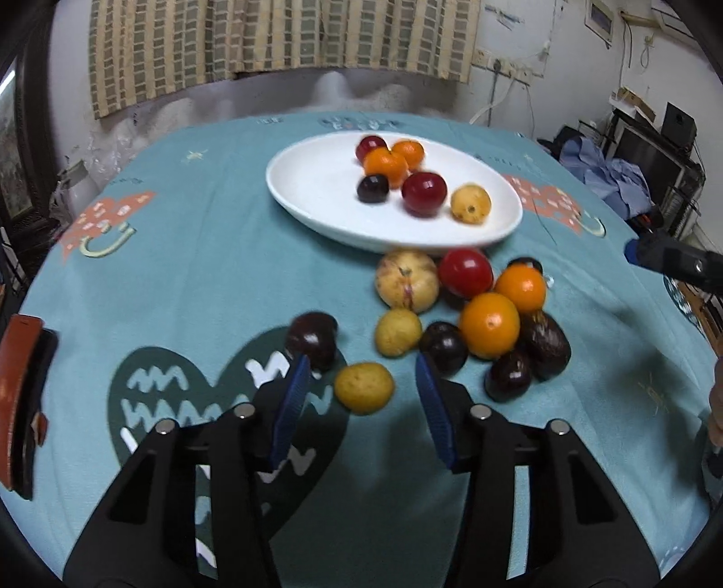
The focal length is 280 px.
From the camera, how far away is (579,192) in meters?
0.363

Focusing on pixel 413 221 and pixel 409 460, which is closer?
pixel 409 460

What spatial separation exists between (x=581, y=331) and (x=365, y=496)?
0.641ft

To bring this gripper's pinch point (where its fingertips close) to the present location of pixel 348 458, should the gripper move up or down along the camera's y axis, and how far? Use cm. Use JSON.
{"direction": "down", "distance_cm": 4.4}

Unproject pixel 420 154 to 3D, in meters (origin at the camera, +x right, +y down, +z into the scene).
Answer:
(0.072, -0.160, 0.303)

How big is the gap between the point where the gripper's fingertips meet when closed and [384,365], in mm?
22

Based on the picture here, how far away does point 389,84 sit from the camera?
2.753 feet

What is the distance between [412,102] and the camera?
89.9cm

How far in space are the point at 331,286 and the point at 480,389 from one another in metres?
0.112

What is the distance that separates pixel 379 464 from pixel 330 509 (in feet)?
0.106

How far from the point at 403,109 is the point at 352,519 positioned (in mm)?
1160

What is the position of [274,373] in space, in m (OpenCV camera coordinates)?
(-0.046, 0.046, 0.138)

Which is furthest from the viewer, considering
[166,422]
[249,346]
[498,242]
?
[498,242]

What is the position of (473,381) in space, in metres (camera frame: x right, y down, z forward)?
(0.064, 0.053, 0.142)

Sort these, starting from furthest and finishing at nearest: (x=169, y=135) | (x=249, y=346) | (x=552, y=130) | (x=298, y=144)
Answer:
(x=552, y=130) → (x=169, y=135) → (x=298, y=144) → (x=249, y=346)

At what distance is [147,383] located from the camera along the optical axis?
0.117 metres

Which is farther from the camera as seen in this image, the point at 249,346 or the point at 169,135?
the point at 169,135

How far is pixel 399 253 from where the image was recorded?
6.78 inches

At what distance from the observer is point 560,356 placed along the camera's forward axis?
0.411ft

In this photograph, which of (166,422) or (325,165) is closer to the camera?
(166,422)

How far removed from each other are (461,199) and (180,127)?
3.619ft

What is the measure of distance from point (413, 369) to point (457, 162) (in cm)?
28.2

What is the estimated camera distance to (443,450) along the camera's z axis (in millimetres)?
72

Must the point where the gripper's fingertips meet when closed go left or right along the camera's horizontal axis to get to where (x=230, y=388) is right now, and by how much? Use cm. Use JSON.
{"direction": "left", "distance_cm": 6.8}

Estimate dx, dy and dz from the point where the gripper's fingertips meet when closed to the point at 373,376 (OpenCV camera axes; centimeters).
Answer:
(0.6, 0.6, -0.6)

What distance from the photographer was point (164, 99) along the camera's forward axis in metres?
0.661

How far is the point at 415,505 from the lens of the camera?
0.096 m
